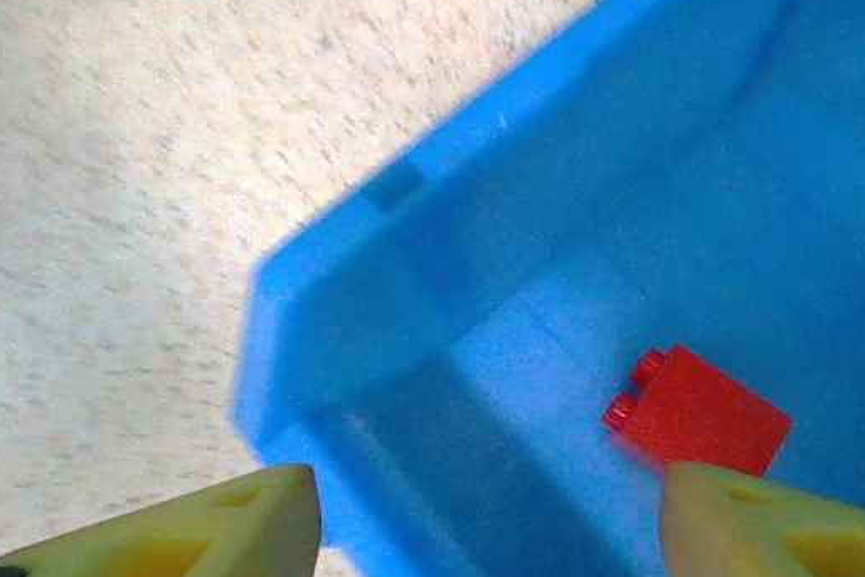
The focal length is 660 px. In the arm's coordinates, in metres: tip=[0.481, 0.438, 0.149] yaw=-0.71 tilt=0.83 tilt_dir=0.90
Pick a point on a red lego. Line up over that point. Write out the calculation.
Red lego: pixel (690, 412)
Spot straight below the gripper: (502, 503)
Gap right in the image ≈ 0.054 m
Gap up in the image ≈ 0.024 m
Image right, in the arm's axes = (cos(yaw), sin(yaw)) = (cos(-0.71), sin(-0.71)) = (0.758, -0.652)
Image up, in the arm's axes = (-sin(yaw), cos(yaw)) = (0.652, 0.758)
Move = gap right × image right + gap up × image up = 0.054 × (0.758, -0.652) + 0.024 × (0.652, 0.758) = (0.057, -0.017) m
Goal = tip + move = (0.481, 0.438) + (0.057, -0.017) = (0.538, 0.421) m
Length of the move = √(0.057² + (-0.017)²) = 0.059 m
Lined up before the move (within 0.02 m)? 0.059 ≥ 0.02, so no
